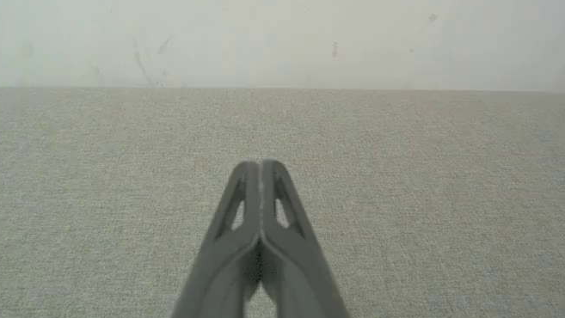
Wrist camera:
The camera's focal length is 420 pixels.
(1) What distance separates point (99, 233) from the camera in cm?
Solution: 24.4
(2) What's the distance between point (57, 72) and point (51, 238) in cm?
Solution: 39.4
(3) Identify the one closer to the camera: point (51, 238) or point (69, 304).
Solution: point (69, 304)
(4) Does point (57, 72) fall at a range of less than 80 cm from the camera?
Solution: Yes
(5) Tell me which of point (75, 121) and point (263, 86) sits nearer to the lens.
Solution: point (75, 121)
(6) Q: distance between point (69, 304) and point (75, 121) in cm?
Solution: 19.1
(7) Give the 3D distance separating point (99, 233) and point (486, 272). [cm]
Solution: 21.3
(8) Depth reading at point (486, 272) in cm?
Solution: 23.4
